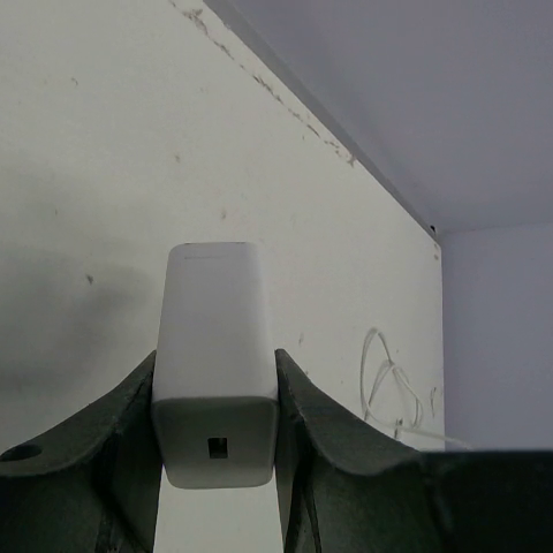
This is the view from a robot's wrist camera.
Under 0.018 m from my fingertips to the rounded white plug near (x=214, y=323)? Nope.
